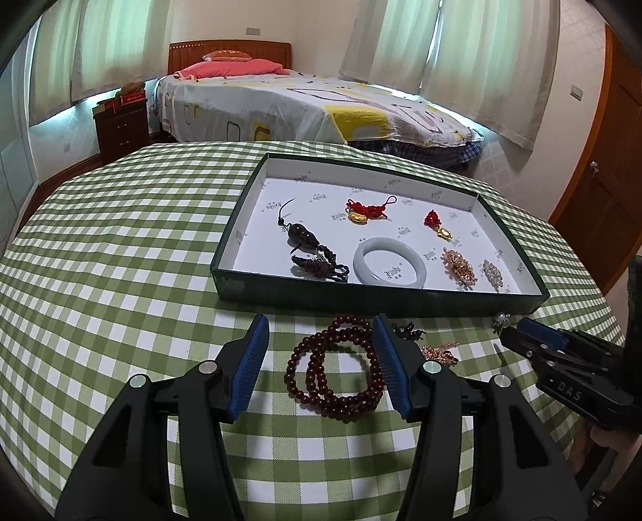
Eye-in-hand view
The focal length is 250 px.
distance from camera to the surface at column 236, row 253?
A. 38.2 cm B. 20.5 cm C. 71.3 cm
B
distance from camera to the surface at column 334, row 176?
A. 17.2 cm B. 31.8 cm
B
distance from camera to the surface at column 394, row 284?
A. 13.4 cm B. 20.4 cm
B
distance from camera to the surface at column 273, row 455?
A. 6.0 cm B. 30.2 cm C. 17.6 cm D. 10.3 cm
D
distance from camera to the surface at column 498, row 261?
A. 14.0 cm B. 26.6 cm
B
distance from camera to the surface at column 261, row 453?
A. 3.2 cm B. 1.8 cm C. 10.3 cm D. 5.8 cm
C
